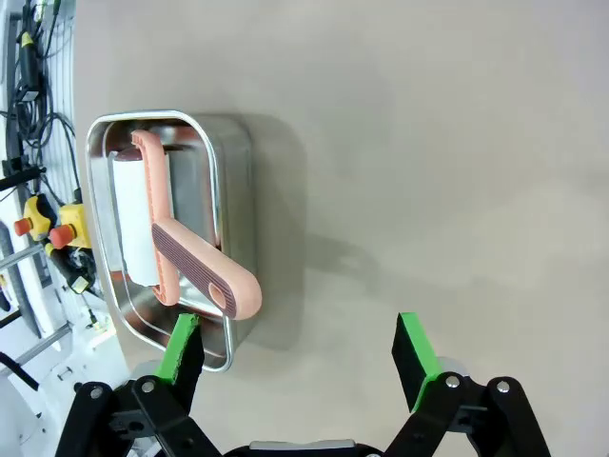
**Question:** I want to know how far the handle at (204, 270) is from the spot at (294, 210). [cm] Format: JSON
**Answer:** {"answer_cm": 8.1}

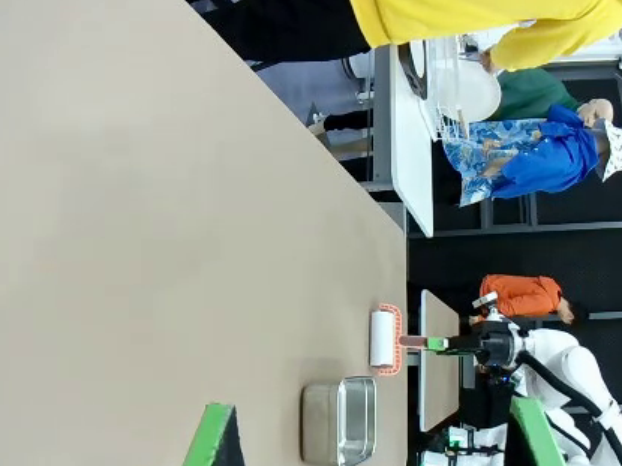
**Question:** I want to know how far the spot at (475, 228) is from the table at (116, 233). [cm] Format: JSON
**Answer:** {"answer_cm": 349.7}

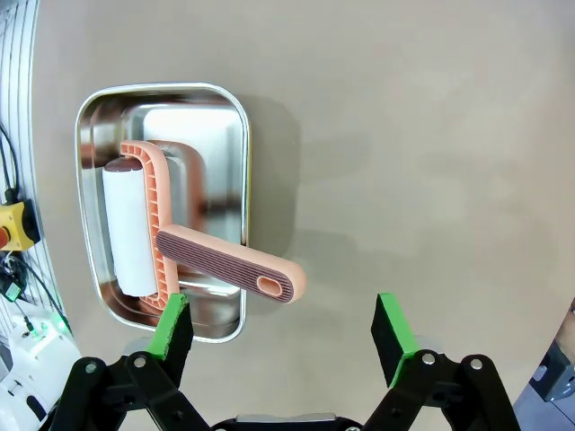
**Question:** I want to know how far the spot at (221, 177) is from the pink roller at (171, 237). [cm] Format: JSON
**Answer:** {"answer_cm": 6.3}

